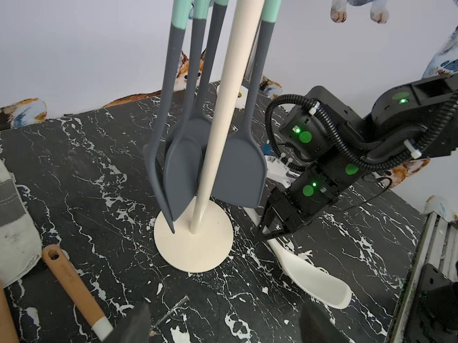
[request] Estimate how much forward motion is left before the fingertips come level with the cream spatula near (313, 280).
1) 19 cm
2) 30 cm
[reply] 1) 19 cm
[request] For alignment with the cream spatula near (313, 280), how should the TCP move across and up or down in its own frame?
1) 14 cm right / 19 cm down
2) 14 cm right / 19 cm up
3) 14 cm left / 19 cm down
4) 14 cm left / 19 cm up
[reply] 1) 14 cm right / 19 cm down
